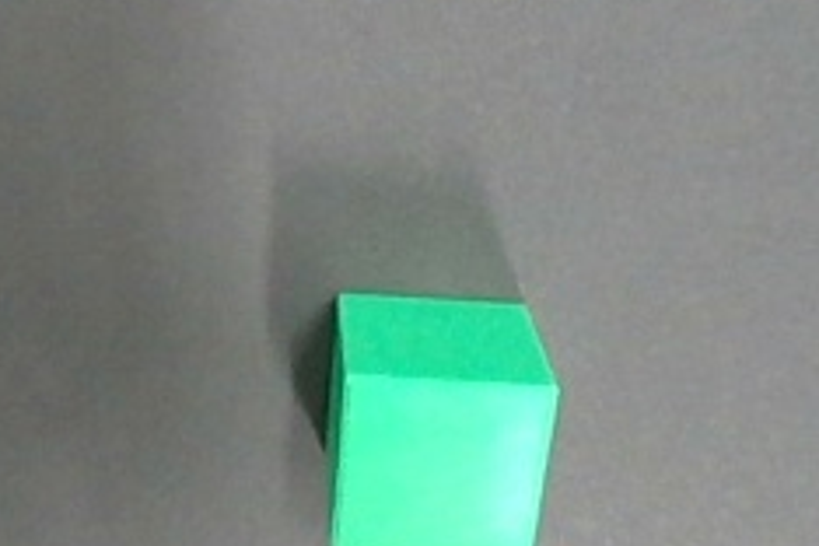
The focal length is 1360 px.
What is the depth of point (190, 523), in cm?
26.6
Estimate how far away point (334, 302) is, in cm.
24.5
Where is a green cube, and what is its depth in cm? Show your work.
Position in the image: (439, 425)
Edges: (325, 425), (553, 434)
Size in the image = √((553 - 325)² + (434 - 425)²) = 228 px
Real size ≈ 3.7 cm
Distance = focal length · real size / size in the image = 1360 · 3.7 / 228 = 22.1 cm
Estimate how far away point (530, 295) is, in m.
0.25
